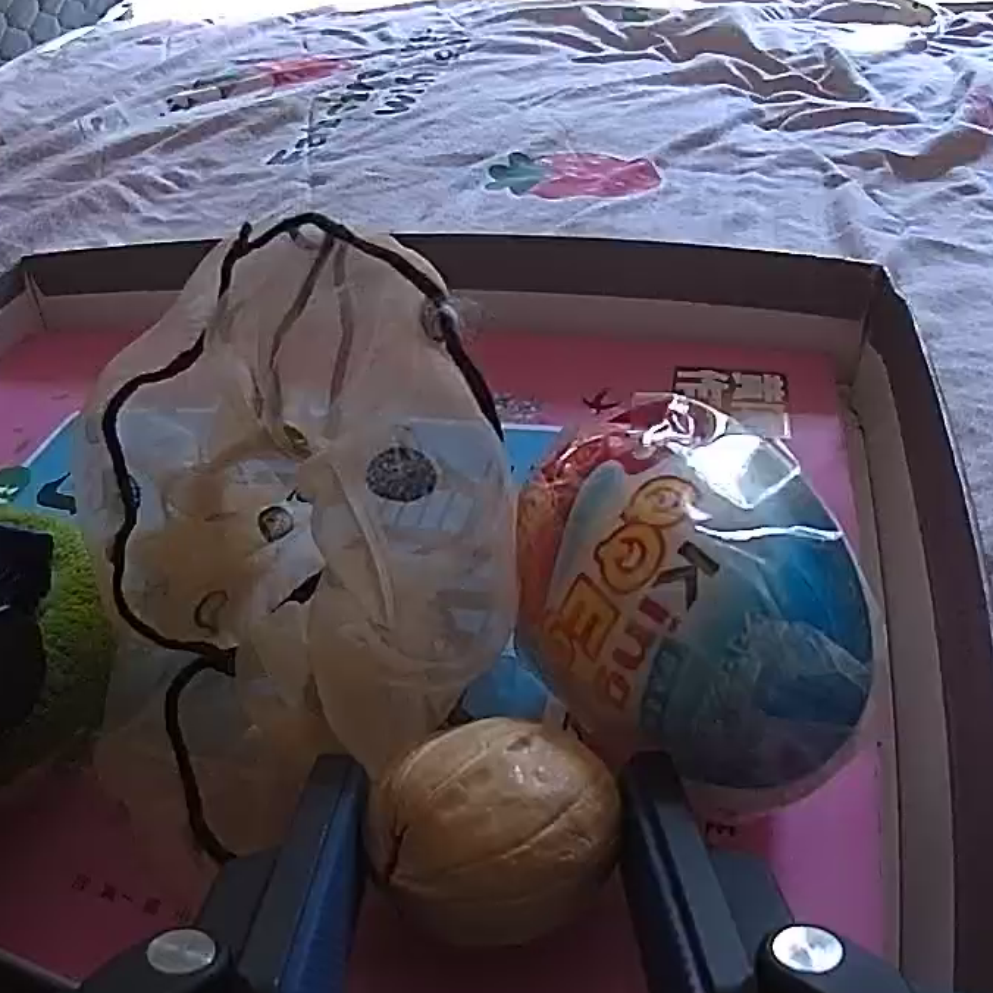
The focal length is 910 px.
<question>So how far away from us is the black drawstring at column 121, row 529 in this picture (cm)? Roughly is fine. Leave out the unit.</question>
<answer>14</answer>
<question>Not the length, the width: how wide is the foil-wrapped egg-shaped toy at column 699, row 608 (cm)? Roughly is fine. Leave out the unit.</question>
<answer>5</answer>
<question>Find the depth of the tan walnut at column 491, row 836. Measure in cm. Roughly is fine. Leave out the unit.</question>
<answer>10</answer>
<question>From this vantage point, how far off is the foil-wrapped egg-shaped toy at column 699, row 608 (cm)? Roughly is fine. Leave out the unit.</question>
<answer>12</answer>
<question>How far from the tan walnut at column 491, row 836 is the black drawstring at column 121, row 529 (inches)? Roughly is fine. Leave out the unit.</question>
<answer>3</answer>
